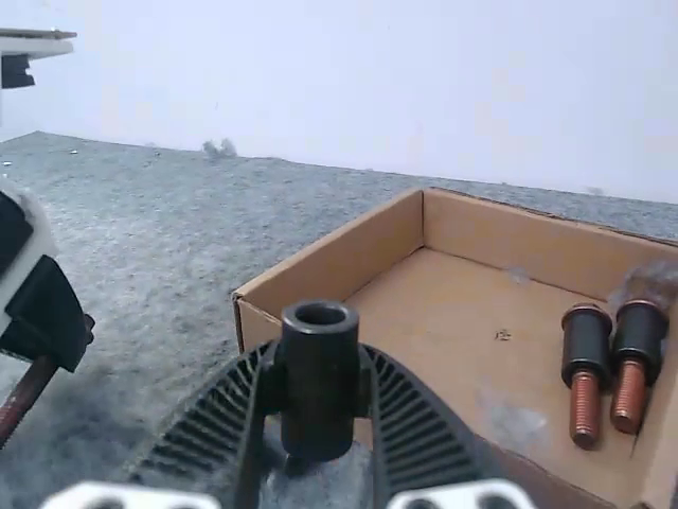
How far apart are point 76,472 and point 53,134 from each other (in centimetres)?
54.7

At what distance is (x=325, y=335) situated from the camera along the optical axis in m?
0.106

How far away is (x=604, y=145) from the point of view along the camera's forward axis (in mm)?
366

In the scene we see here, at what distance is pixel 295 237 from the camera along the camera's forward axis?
0.337m

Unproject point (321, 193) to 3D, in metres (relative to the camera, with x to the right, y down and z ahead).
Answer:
(-0.024, -0.053, 0.406)

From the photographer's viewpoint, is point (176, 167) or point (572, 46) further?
point (176, 167)

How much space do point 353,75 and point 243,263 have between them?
210mm

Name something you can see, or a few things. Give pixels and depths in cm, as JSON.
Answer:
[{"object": "upright black sleeve", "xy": [319, 372], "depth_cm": 11.0}, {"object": "cardboard box wall", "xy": [319, 265], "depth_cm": 23.5}]

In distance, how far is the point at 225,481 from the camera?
0.077 metres

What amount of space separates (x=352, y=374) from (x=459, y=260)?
194 millimetres

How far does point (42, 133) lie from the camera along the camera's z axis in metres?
0.603

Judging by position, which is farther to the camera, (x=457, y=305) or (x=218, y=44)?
(x=218, y=44)

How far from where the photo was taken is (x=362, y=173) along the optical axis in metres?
0.446

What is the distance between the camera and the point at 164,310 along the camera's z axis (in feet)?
0.873

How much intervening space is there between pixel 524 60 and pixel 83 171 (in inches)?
16.29

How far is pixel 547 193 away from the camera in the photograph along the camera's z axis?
388mm

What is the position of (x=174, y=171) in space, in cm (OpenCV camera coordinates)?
(-17.1, -8.2, 46.7)
